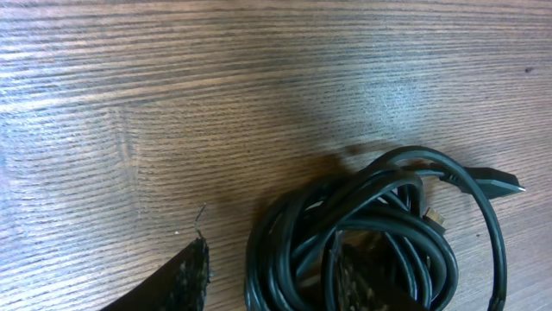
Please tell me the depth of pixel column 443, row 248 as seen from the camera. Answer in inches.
4.9 in
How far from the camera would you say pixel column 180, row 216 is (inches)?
4.4 in
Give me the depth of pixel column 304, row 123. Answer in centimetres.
12.3 cm
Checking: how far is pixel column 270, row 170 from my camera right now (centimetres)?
12.3 cm
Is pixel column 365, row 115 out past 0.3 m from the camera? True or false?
false
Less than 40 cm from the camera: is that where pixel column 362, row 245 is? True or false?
true
